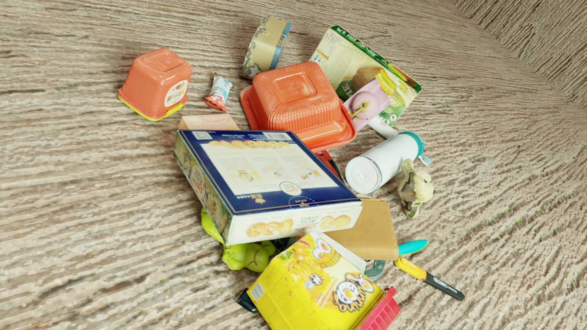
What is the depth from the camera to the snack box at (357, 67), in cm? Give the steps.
Edges: (317, 45), (405, 109)
Real size across the line of sight ~ 24.3 cm
Apparent size = sqrt((405 - 317)**2 + (109 - 45)**2) = 109 px
Focal length ~ 420 px
Distance from the camera = focal length * real size / apparent size = 420 * 24.3 / 109 = 93.6 cm
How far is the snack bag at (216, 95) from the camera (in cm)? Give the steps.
Edges: (225, 79), (213, 108)
Real size across the line of sight ~ 5.5 cm
Apparent size = sqrt((225 - 213)**2 + (108 - 79)**2) = 31 px
Distance from the camera = focal length * real size / apparent size = 420 * 5.5 / 31 = 74.5 cm
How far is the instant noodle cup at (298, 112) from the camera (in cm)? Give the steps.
Edges: (249, 127), (341, 100)
Real size across the line of sight ~ 15.9 cm
Apparent size = sqrt((341 - 249)**2 + (127 - 100)**2) = 96 px
Distance from the camera = focal length * real size / apparent size = 420 * 15.9 / 96 = 69.6 cm
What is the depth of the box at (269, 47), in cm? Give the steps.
Edges: (274, 17), (250, 79)
Real size across the line of sight ~ 13.6 cm
Apparent size = sqrt((274 - 250)**2 + (79 - 17)**2) = 66 px
Distance from the camera = focal length * real size / apparent size = 420 * 13.6 / 66 = 86.5 cm
